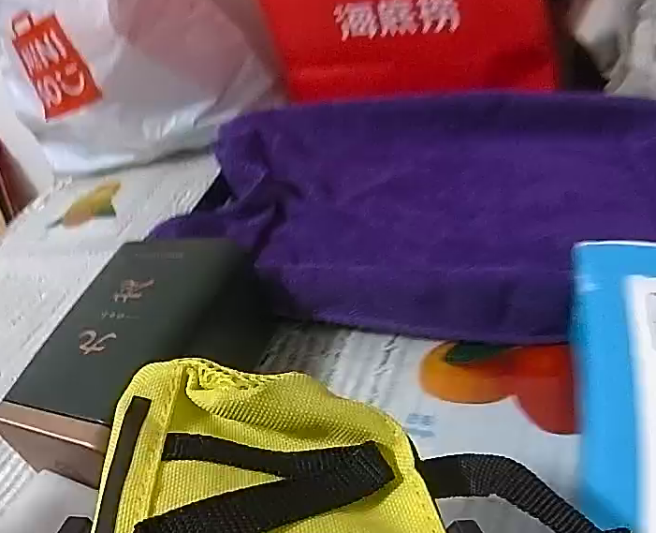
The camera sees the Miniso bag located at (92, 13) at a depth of 39.7 cm.
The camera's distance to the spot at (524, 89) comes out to 40.9 cm.
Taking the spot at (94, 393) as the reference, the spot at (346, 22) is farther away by 22.9 cm.
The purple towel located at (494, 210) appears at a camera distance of 34.0 cm.
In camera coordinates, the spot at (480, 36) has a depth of 40.1 cm.
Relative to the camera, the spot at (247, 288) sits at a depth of 26.8 cm.
